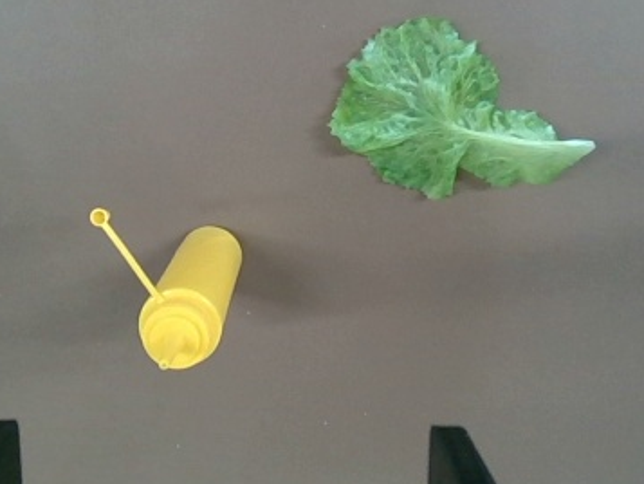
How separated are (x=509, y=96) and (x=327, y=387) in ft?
0.860

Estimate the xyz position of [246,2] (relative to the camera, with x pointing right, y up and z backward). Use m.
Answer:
(-0.054, 0.169, -0.480)

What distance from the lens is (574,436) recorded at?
58.0 cm

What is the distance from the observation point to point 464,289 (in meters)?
0.543

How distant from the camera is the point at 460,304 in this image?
1.793ft

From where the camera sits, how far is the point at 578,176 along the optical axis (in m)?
0.520

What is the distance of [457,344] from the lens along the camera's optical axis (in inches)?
21.88

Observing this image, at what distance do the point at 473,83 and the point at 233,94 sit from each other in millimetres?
171

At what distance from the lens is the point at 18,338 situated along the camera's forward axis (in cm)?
55.0

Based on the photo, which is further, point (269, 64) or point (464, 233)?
point (464, 233)

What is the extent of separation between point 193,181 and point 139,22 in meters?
0.121

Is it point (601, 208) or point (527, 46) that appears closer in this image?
point (527, 46)

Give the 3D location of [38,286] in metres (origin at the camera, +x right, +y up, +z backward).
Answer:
(-0.222, -0.035, -0.537)

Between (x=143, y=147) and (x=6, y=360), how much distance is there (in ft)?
0.693

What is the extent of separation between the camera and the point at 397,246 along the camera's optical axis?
0.533 metres

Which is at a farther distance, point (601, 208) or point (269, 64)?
point (601, 208)

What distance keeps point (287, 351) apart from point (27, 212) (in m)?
0.228

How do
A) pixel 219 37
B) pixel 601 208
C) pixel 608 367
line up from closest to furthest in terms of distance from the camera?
1. pixel 219 37
2. pixel 601 208
3. pixel 608 367

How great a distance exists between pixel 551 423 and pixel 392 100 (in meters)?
0.289

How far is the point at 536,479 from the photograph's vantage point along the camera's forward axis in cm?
59.1

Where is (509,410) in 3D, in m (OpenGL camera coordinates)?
(0.147, -0.132, -0.573)

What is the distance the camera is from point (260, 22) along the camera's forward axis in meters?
0.484

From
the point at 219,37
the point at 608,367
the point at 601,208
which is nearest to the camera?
the point at 219,37
